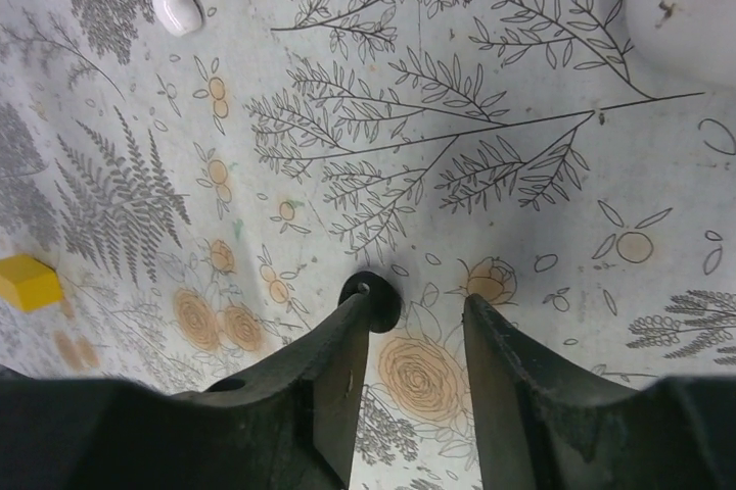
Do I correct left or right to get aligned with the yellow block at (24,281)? Left
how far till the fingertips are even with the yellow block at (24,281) Roughly 0.105 m
